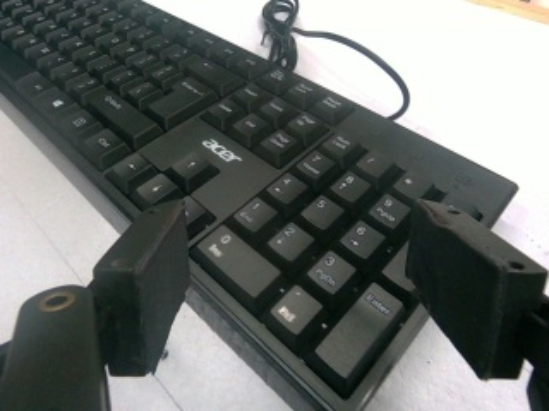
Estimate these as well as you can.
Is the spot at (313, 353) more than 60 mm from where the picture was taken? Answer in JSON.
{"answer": true}

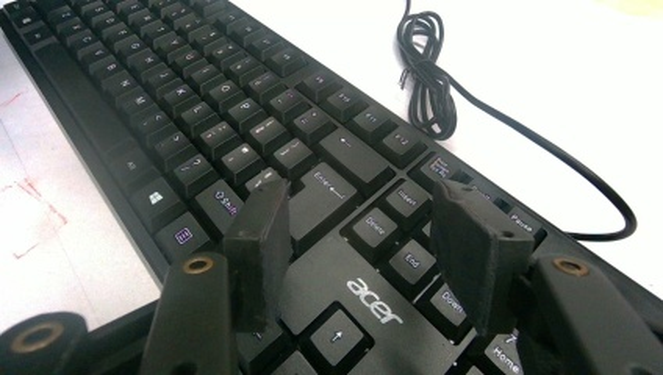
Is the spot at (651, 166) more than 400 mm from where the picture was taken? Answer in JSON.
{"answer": false}

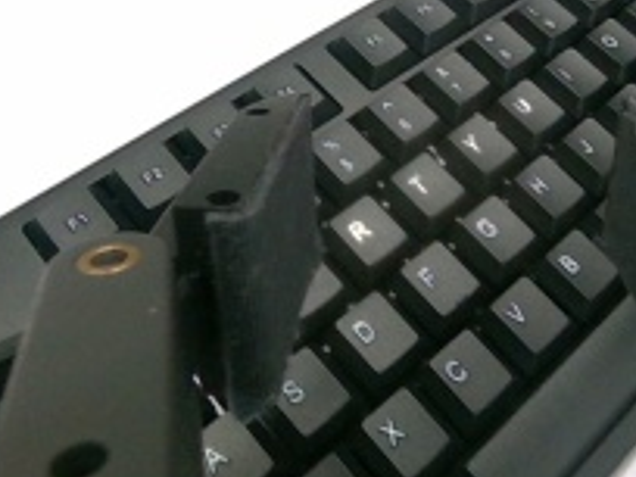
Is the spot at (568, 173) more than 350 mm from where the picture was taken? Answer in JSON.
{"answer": false}

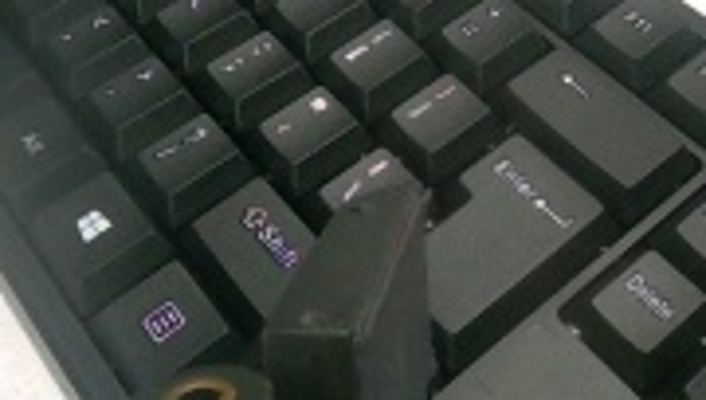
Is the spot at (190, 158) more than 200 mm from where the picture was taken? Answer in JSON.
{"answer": false}

